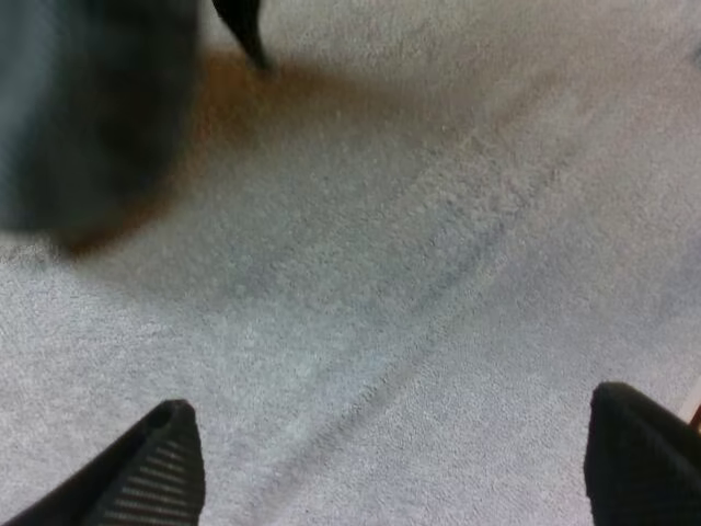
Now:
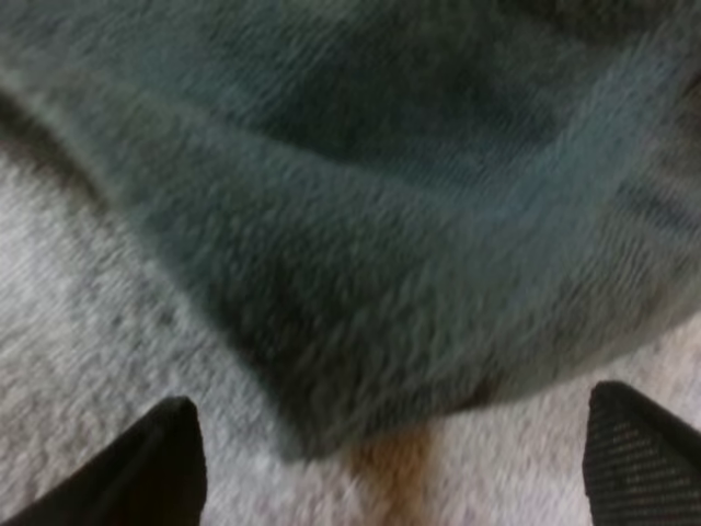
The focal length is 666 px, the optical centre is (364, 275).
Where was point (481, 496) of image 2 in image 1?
[339, 301]
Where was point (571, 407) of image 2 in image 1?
[385, 269]
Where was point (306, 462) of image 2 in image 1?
[262, 287]
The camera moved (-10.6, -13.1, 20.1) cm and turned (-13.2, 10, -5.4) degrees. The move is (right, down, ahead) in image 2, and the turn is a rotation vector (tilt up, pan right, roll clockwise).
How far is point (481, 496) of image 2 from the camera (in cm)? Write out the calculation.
Match in image 1: (339, 301)
Lens distortion: small
Without the rotation = (339, 301) rotated by (13.2, -10, 5.4) degrees = (224, 136)
Disparity in y = 136 - 496 = -360 px
Pixels from centre = 136 - 275 = -139 px
Depth = (focal length * move down - pixels from centre * move ahead) / disparity = (666 * (-13.1) - (-139) * 20.1) / (-360) = (-8724.6 - (-2793.9)) / (-360) = -5930.7 / (-360) = 16.5 cm
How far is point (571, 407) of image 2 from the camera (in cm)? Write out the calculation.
Match in image 1: (385, 269)
Lens distortion: small
Without the rotation = (385, 269) rotated by (13.2, -10, 5.4) degrees = (275, 108)
Disparity in y = 108 - 407 = -299 px
Pixels from centre = 108 - 275 = -167 px
Depth = (focal length * move down - pixels from centre * move ahead) / disparity = (666 * (-13.1) - (-167) * 20.1) / (-299) = (-8724.6 - (-3356.7)) / (-299) = -5367.9 / (-299) = 18.0 cm
